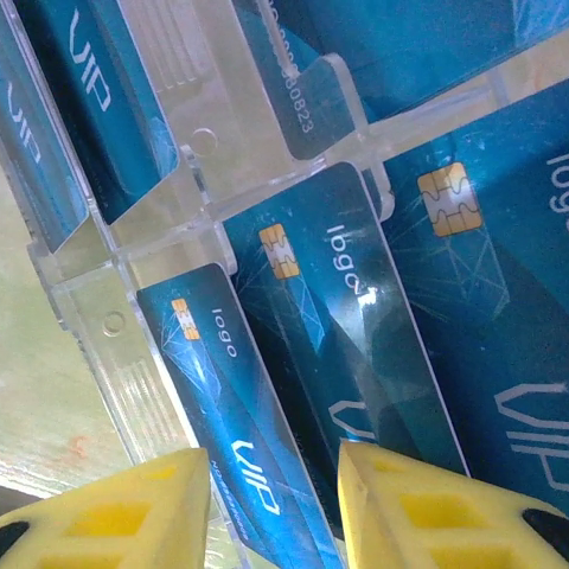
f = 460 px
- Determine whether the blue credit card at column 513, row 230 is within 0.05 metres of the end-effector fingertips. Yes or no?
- no
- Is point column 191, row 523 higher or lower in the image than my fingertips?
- lower
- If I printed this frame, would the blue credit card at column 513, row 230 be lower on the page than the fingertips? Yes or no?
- no
